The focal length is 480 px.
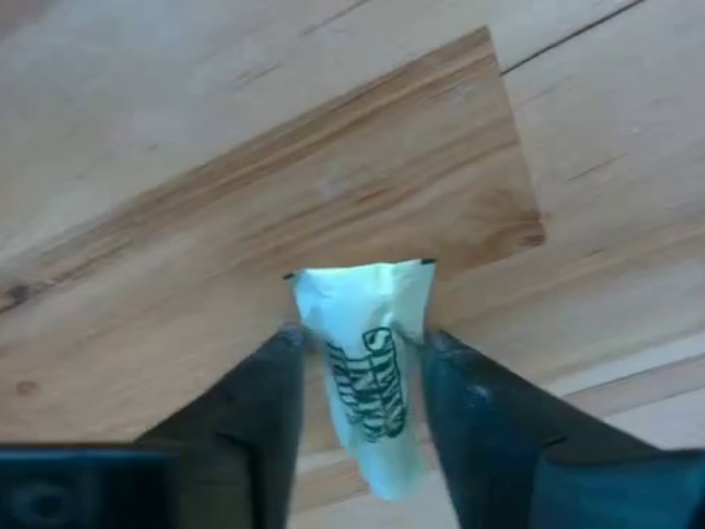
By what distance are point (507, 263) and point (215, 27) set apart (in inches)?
2.61

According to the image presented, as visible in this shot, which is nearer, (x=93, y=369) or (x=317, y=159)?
(x=317, y=159)

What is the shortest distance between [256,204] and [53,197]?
37mm

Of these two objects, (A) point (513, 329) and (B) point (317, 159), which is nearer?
(B) point (317, 159)

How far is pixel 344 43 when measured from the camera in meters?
0.073

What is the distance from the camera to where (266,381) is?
0.250 ft

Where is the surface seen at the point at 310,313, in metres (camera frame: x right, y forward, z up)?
(-0.008, 0.094, -0.010)

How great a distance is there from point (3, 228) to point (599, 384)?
130mm

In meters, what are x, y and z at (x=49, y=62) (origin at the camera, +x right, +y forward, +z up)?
(-0.048, 0.072, 0.032)

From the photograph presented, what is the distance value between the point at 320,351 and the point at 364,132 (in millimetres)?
45

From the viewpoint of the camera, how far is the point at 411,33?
2.86 inches

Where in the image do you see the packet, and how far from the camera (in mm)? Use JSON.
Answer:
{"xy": [362, 384], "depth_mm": 96}

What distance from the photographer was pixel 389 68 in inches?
2.96

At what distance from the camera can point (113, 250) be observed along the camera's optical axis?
0.089 m

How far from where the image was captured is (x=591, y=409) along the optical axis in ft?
0.378

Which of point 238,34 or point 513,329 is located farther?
point 513,329

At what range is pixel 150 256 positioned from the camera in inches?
3.53

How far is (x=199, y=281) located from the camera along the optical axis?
0.093m
